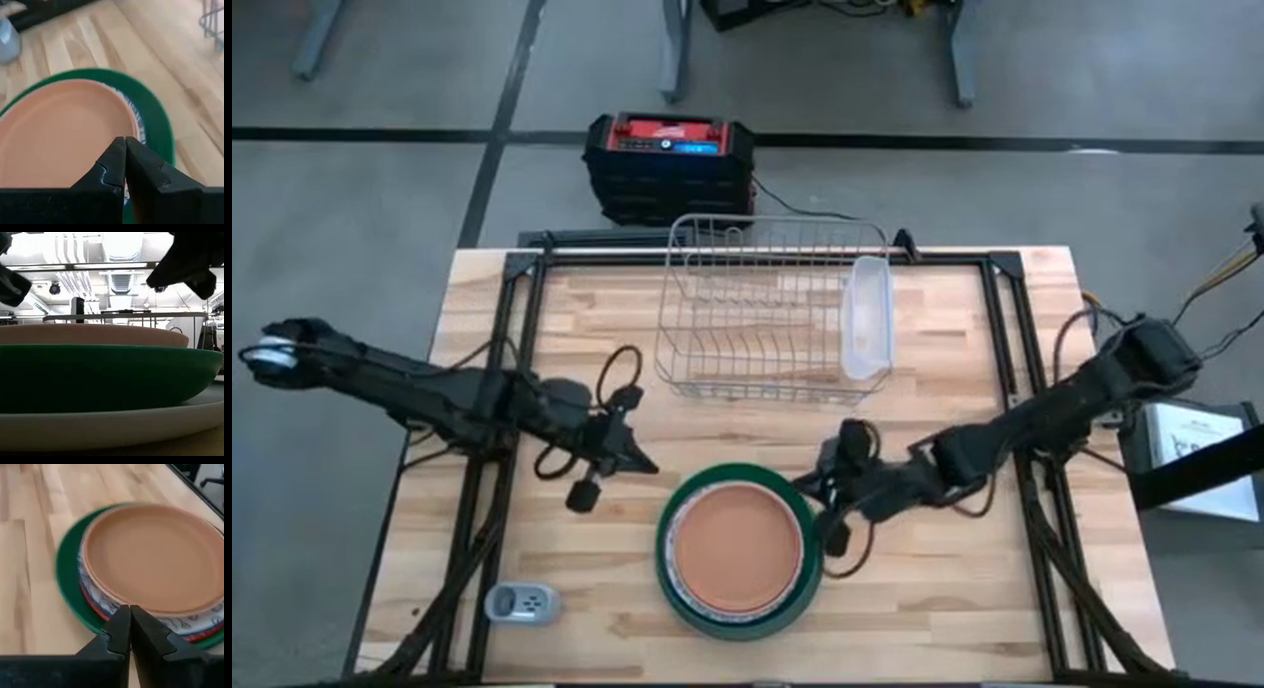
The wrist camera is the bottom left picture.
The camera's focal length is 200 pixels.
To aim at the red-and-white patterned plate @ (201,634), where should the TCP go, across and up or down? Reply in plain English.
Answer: Go 8 cm right and 7 cm down.
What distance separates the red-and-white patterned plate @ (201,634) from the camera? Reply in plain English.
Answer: 21 cm.
